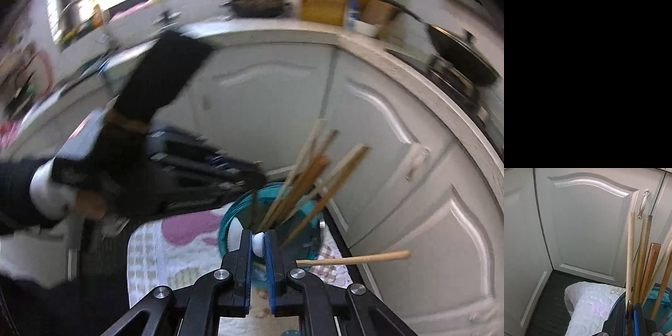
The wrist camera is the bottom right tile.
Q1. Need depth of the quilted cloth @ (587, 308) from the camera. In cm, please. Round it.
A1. 29 centimetres

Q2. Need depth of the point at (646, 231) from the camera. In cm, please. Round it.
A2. 13 centimetres

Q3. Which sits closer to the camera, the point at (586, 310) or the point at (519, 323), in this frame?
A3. the point at (586, 310)

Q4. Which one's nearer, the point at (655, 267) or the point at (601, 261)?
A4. the point at (655, 267)

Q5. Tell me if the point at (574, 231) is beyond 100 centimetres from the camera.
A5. no

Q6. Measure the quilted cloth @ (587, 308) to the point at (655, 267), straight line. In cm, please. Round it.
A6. 19 centimetres

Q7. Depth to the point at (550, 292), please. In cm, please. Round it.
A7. 85 centimetres

